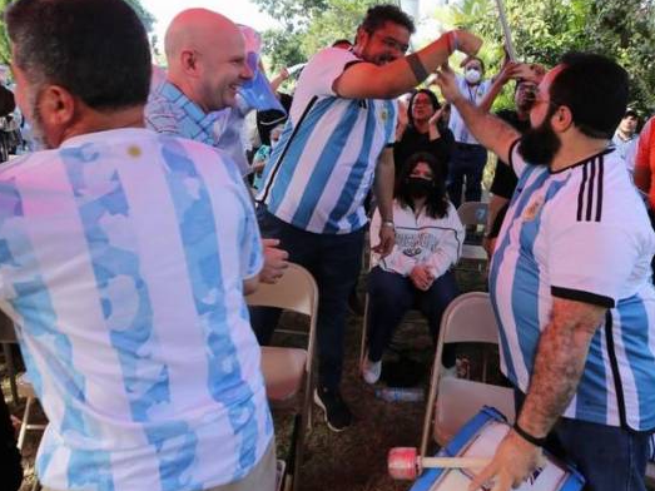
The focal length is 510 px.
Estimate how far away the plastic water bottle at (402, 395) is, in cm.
318.8
